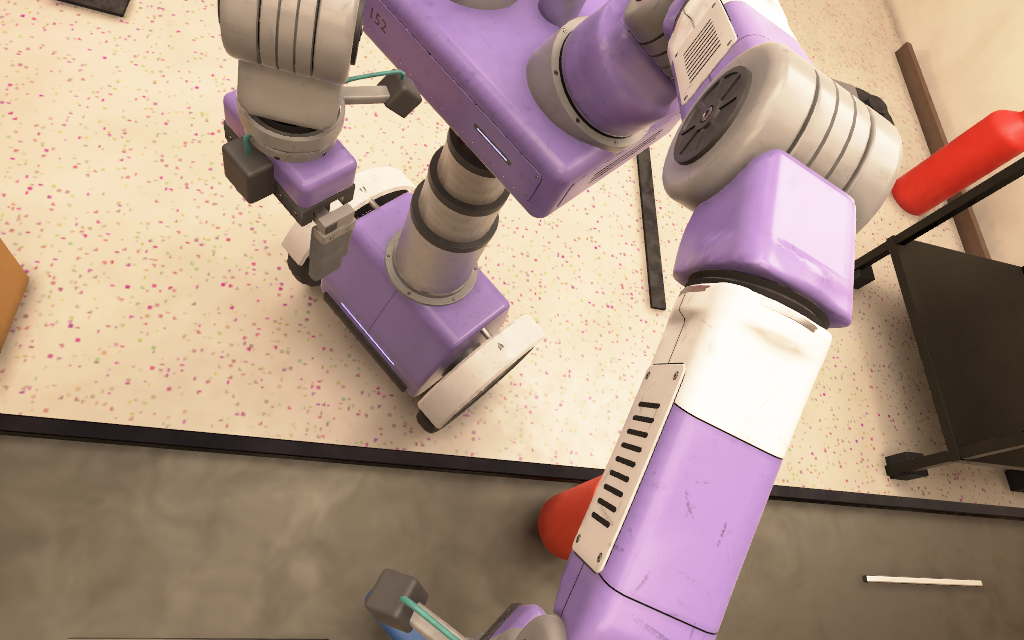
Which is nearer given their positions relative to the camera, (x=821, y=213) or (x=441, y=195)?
(x=821, y=213)

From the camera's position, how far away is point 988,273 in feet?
7.085

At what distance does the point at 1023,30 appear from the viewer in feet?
8.497

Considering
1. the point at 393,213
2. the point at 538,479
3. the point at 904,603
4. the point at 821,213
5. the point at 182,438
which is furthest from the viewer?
the point at 393,213

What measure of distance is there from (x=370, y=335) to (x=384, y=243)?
221 millimetres

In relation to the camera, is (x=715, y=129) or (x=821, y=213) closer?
(x=821, y=213)

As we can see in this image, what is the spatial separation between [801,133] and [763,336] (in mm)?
108

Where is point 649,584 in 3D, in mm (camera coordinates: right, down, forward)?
(55, 107, 252)

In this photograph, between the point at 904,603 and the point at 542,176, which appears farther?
the point at 904,603

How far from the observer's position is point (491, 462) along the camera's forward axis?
2.110 feet

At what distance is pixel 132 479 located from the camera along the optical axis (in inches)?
21.59

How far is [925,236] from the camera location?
2.555 metres

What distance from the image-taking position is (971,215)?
260.3 centimetres

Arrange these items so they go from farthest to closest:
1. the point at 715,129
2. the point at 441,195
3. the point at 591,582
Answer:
the point at 441,195 → the point at 715,129 → the point at 591,582

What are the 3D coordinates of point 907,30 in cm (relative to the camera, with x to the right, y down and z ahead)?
(199.6, -146.1, 314.8)

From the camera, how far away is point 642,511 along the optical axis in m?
0.256

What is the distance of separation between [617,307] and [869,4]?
2.585 metres

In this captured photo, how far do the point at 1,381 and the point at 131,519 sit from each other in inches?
41.20

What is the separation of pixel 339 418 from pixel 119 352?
49.8cm

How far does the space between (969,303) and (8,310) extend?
8.758ft

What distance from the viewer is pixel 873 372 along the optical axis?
213.3 centimetres

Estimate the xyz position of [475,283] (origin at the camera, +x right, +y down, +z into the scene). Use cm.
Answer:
(-7.7, -7.7, 132.3)

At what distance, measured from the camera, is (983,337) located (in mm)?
2005
